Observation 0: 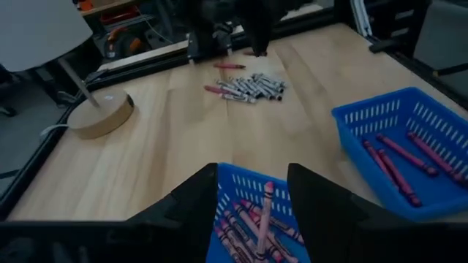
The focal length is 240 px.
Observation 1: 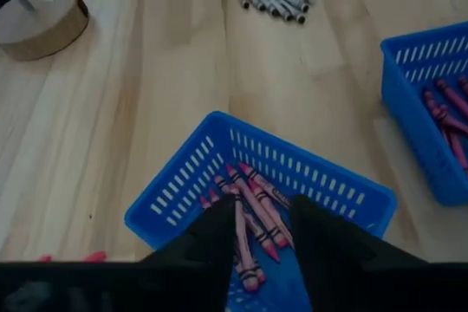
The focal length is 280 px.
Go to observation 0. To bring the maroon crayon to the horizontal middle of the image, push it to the left.
